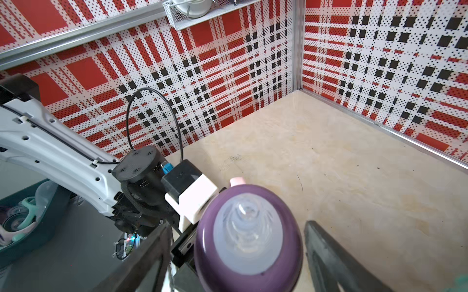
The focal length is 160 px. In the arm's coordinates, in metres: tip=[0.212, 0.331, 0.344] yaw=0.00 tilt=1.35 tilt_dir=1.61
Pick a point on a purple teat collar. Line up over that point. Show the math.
Purple teat collar: at (294, 240)
Going straight down, the gripper lands at: (236, 237)
Error right in the picture ~ 0.032 m
Error up in the picture ~ -0.003 m
Picture right, in the arm's axes = (cos(yaw), sin(yaw)) = (cos(0.00), sin(0.00)) = (1.000, 0.000)
Picture up, in the arm's axes = (-sin(yaw), cos(yaw)) = (0.000, 1.000)
Move = error right * picture right + error up * picture up = 0.032 * (1.000, 0.000) + (-0.003) * (0.000, 1.000) = (0.032, -0.003) m
Target = tip + move = (0.212, 0.331) + (0.032, -0.003) = (0.244, 0.328) m
Length of the move = sqrt(0.032**2 + (-0.003)**2) = 0.032 m
Lined up already (within 0.02 m)? 0.032 >= 0.02, so no
